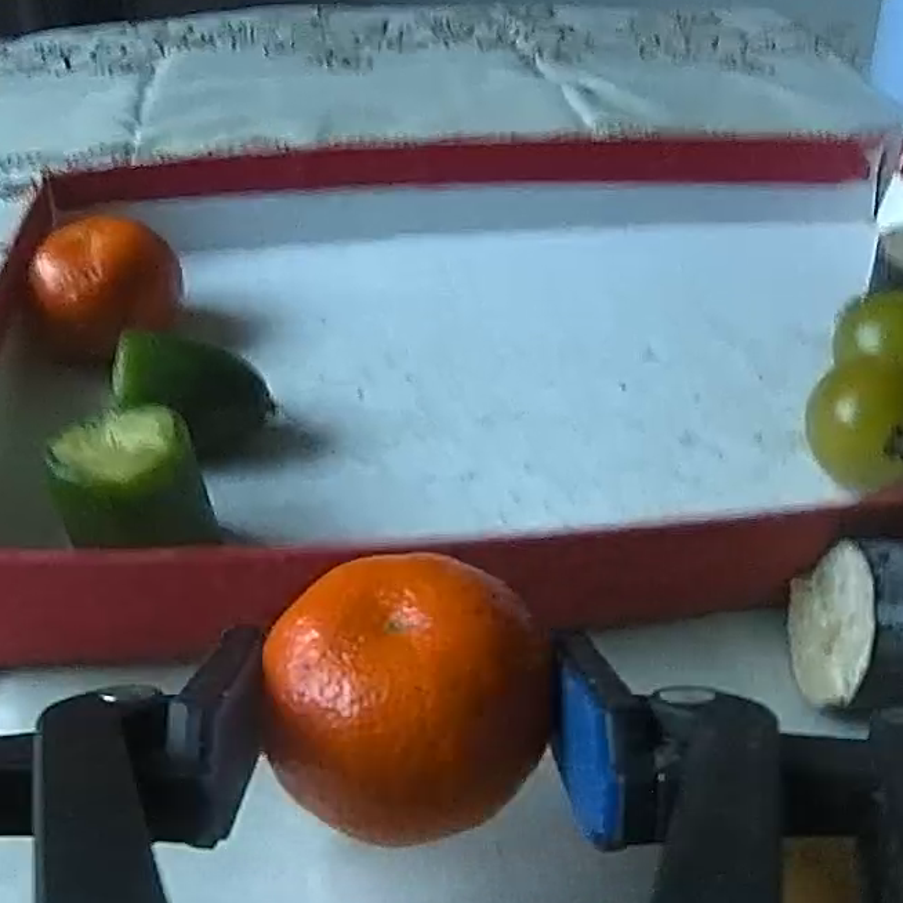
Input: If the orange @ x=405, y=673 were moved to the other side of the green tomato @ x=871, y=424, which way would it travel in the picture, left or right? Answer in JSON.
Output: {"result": "right"}
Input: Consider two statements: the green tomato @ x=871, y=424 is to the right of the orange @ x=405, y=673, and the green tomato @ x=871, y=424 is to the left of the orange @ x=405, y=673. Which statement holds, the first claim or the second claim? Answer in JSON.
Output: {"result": "the first claim"}
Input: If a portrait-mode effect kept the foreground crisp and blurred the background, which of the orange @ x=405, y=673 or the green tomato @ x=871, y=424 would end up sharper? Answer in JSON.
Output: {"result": "the orange"}
